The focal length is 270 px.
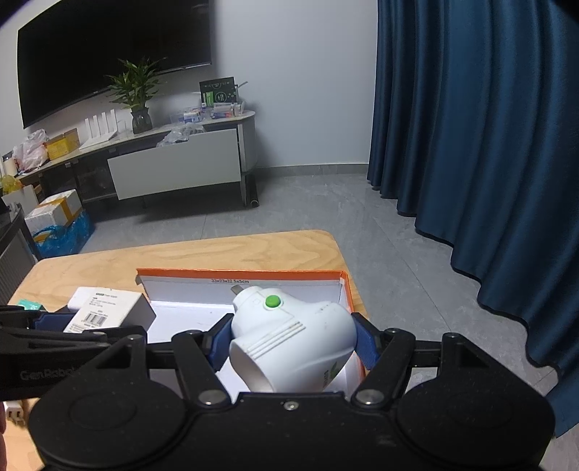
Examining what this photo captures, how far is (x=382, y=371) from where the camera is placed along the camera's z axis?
6.8 cm

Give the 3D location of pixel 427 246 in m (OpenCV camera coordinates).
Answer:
(0.552, -0.033, 1.006)

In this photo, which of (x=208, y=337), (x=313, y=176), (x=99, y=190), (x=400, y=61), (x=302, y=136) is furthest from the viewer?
(x=313, y=176)

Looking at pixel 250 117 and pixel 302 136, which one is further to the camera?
pixel 302 136

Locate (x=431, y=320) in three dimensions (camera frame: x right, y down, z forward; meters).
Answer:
(0.412, 0.194, 0.711)

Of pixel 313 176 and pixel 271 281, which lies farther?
pixel 313 176

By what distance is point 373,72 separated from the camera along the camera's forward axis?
1.20 m

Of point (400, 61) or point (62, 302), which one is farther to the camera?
point (400, 61)

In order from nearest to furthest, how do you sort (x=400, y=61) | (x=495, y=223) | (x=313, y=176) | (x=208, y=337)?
(x=208, y=337), (x=495, y=223), (x=400, y=61), (x=313, y=176)

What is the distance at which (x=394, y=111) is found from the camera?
107.4cm

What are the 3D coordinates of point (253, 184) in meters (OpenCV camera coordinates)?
(-0.210, -0.374, 1.397)

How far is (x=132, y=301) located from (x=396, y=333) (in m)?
0.16

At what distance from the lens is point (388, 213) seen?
1228 mm

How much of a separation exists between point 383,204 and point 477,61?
0.85 m

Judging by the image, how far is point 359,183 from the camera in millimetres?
1496

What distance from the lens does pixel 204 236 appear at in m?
1.09

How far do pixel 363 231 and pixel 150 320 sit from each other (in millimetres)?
1024

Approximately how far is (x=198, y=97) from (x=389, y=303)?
52.83 inches

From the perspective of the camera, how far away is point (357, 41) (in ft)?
3.56

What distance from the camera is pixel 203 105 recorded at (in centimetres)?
118.2

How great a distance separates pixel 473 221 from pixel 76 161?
1730 mm

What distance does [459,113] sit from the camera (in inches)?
28.23

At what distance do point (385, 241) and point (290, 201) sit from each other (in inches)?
20.37
